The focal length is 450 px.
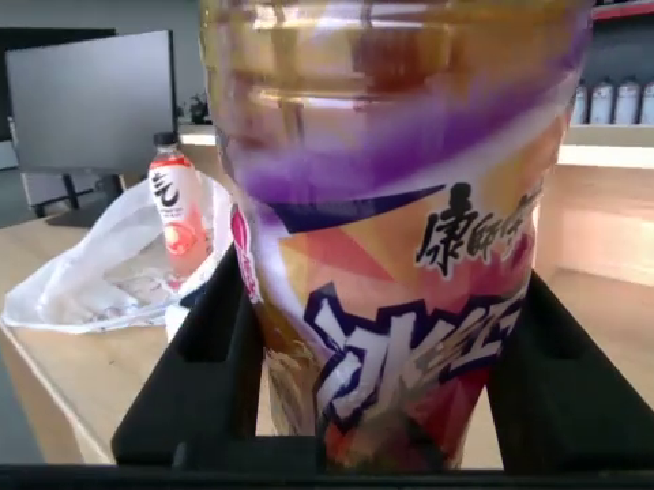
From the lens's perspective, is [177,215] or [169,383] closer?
[169,383]

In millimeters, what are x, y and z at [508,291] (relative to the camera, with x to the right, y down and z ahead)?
(31, 8, 76)

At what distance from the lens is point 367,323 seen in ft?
0.23

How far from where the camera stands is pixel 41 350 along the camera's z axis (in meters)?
0.55

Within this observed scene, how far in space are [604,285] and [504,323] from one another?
1.625ft

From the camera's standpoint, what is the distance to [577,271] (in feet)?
1.73

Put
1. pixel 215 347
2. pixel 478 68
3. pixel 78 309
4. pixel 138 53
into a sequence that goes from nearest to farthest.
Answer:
1. pixel 478 68
2. pixel 215 347
3. pixel 78 309
4. pixel 138 53

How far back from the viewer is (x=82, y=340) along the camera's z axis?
1.829 ft

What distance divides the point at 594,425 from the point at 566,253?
0.53 metres

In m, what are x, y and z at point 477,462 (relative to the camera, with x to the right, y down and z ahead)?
(0.107, 0.154, 0.317)

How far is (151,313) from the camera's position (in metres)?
0.57

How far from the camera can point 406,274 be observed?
0.220 ft

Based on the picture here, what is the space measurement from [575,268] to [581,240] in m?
0.04

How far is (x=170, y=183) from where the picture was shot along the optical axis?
65.1 centimetres

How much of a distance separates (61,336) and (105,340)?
0.234 feet

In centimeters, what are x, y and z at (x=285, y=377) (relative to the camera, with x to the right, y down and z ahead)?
(-0.8, 2.7, 9.1)

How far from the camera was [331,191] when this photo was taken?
62mm

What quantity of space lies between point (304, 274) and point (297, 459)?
0.03 meters

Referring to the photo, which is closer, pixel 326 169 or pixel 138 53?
pixel 326 169

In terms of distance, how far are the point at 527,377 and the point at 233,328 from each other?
2.14 inches

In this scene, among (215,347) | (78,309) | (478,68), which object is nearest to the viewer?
(478,68)

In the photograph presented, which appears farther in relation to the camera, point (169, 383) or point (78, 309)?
point (78, 309)

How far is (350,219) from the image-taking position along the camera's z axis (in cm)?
6.4
